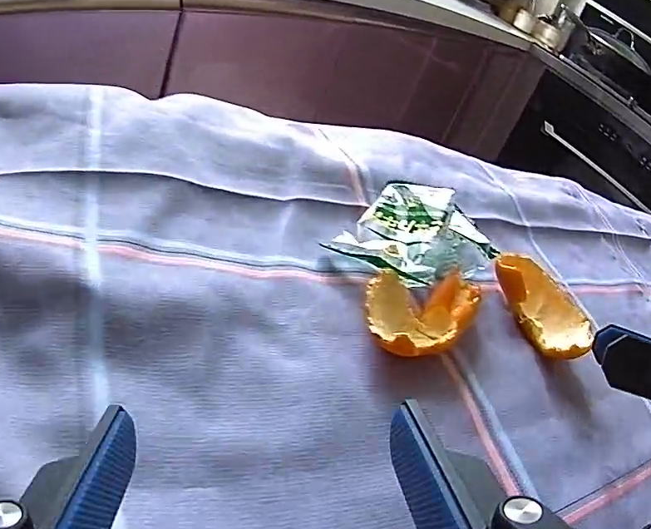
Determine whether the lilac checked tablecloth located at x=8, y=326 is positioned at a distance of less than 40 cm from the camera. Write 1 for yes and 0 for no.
1

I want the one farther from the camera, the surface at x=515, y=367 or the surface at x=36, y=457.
The surface at x=515, y=367 is deeper.

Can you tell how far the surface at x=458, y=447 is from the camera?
Roughly 20.8 cm from the viewpoint.

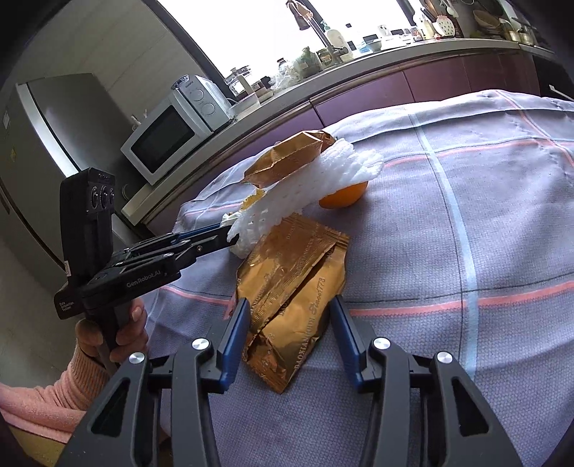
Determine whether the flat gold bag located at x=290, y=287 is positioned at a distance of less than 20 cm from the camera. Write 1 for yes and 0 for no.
1

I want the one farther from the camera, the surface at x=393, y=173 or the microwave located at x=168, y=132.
The microwave located at x=168, y=132 is deeper.

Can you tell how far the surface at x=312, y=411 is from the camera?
Roughly 9.1 cm from the viewpoint.

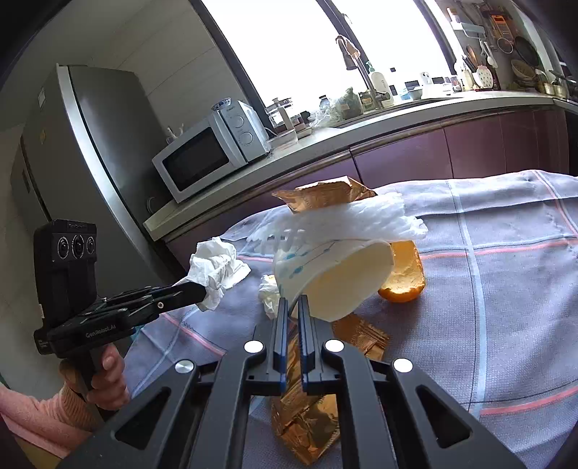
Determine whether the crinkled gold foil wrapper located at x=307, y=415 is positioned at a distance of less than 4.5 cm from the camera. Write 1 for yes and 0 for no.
0

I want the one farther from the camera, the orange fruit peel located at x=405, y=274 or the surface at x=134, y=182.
The surface at x=134, y=182 is deeper.

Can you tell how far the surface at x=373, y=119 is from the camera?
Roughly 57.1 cm from the viewpoint.

